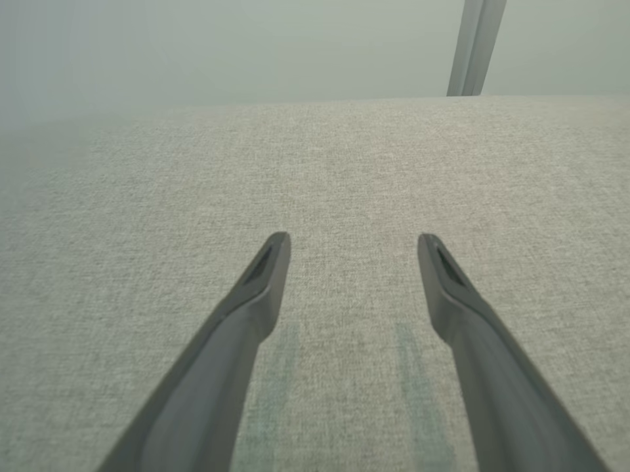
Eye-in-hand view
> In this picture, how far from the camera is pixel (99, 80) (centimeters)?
That's 57.8 cm.
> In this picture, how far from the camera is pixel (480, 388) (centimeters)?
That's 6.2 cm.
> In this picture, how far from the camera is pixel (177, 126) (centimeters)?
That's 28.3 cm.
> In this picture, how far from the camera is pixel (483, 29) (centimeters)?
That's 51.7 cm.
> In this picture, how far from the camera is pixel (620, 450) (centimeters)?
That's 9.6 cm.
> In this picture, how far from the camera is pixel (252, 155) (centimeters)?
That's 23.3 cm.
